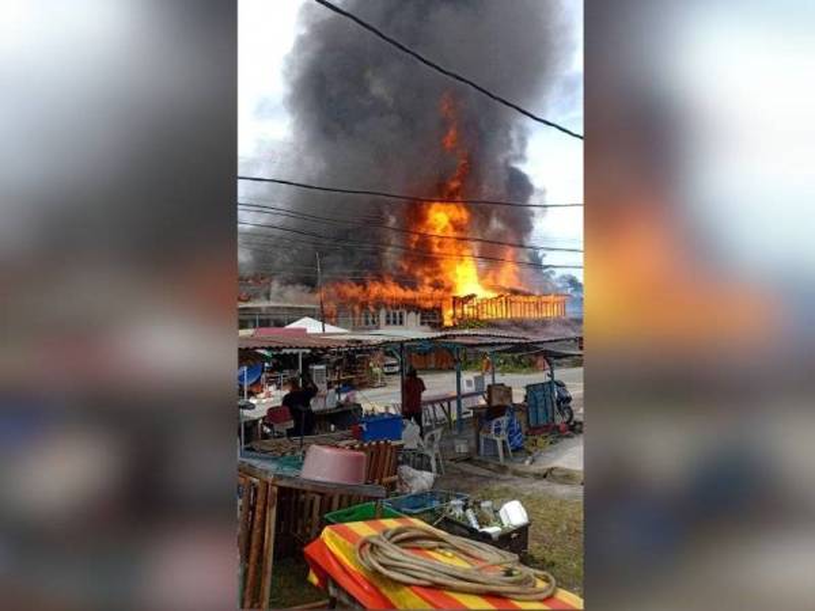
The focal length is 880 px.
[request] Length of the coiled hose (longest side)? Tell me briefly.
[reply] Maybe 97 centimetres.
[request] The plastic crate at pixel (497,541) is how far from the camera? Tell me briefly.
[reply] It's about 477 centimetres away.
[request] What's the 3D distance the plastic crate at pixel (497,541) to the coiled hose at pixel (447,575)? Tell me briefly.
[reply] Somewhere around 65 centimetres.
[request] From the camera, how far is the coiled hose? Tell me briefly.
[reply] The depth is 419 centimetres.
